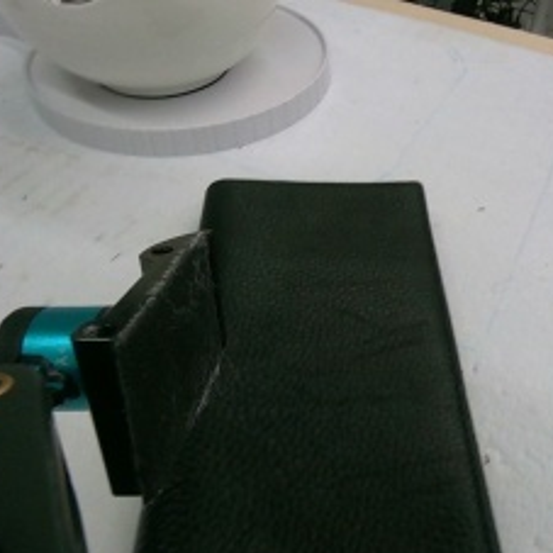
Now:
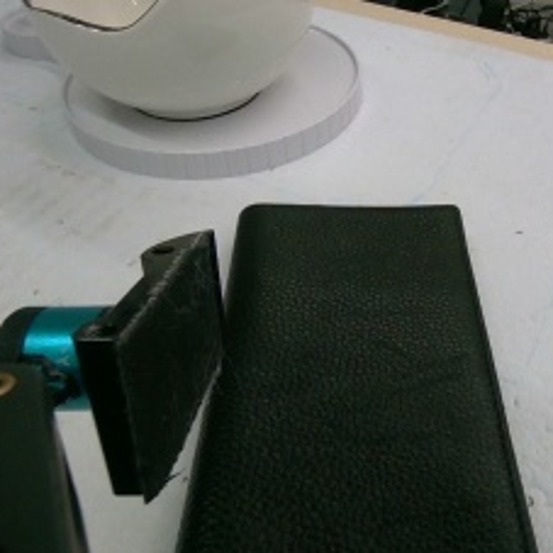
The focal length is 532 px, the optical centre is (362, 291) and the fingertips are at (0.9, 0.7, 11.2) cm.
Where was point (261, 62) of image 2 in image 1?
[231, 38]
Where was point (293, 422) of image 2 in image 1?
[258, 386]
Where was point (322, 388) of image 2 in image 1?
[287, 354]
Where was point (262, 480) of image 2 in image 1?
[227, 440]
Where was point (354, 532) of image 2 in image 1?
[316, 486]
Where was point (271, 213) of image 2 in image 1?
[238, 188]
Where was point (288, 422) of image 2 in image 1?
[253, 386]
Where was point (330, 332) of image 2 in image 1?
[294, 301]
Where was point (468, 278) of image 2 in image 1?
[430, 251]
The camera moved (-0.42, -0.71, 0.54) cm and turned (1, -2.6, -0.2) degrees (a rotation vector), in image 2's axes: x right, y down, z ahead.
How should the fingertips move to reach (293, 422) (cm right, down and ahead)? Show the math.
In image 1: (258, 386)
Lens distortion: small
Without the rotation = (258, 386) rotated by (-1, 2.6, 0.2) degrees = (282, 395)
Parallax in y = 395 − 422 = -27 px
Pixels from centre = 395 − 291 = 104 px
Depth = (focal length × move down − pixels from centre × move ahead) ÷ parallax = (532 × (-0.71) − 104 × 0.54) ÷ (-27) = (-377.72 − 56.16) ÷ (-27) = -433.88 ÷ (-27) = 16.1 cm
Right of the camera = (x − centre x) × depth ÷ focal length = (293 − 362) × 16.1 ÷ 532 = -2.1 cm
Down from the camera = (y − centre y) × depth ÷ focal length = (422 − 291) × 16.1 ÷ 532 = 4.0 cm
Offset = (right, down, depth) − fingertips = (-2.1, 4.0, 16.1) − (0.9, 0.7, 11.2) = (-3.0, 3.3, 4.9) cm
Between the fingers? no
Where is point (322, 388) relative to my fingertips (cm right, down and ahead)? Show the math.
In image 1: (287, 354)
Lens distortion: small
Without the rotation = (287, 354) rotated by (-1, 2.6, 0.2) degrees = (311, 363)
Parallax in y = 363 − 388 = -25 px
Pixels from centre = 363 − 291 = 72 px
Depth = (focal length × move down − pixels from centre × move ahead) ÷ parallax = (532 × (-0.71) − 72 × 0.54) ÷ (-25) = (-377.72 − 38.88) ÷ (-25) = -416.6 ÷ (-25) = 16.7 cm
Right of the camera = (x − centre x) × depth ÷ focal length = (322 − 362) × 16.7 ÷ 532 = -1.3 cm
Down from the camera = (y − centre y) × depth ÷ focal length = (388 − 291) × 16.7 ÷ 532 = 3.0 cm
Offset = (right, down, depth) − fingertips = (-1.3, 3.0, 16.7) − (0.9, 0.7, 11.2) = (-2.2, 2.3, 5.5) cm
Between the fingers? no
